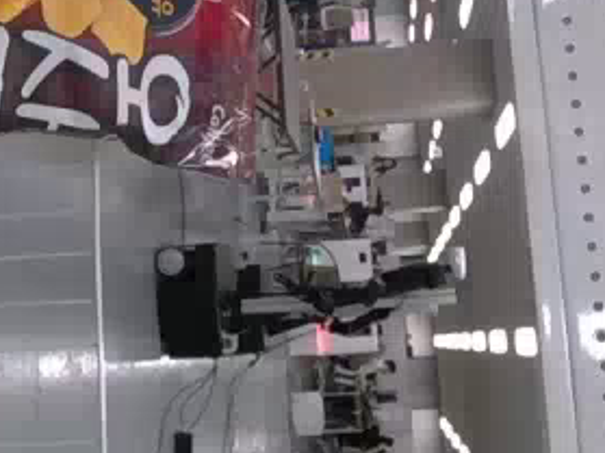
Operator: Are the camera and point [215, 35] more than 940 mm apart? (yes/no)
Robot: No.
Operator: How far off is point [215, 35] from the maroon bag near [37, 50]?
Robot: The Euclidean distance from the maroon bag near [37, 50] to point [215, 35] measures 108 mm.
Operator: Compute the depth of the maroon bag near [37, 50] in camera coordinates.
Robot: The maroon bag near [37, 50] is at a depth of 423 mm.
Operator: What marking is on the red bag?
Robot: It has large white lettering printed on it.
Operator: How far is point [573, 154] from me, looking through this camera?
Robot: Measured from the camera, point [573, 154] is 476 mm away.
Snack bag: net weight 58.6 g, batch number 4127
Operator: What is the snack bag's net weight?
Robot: The snack bag's net weight is 58.6 g.
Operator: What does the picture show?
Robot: A sideways view of a large bright workspace with a dark red snack bag close to the camera, a robot-like machine on a black base, and desks and people in the background.
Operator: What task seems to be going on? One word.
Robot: Grasping
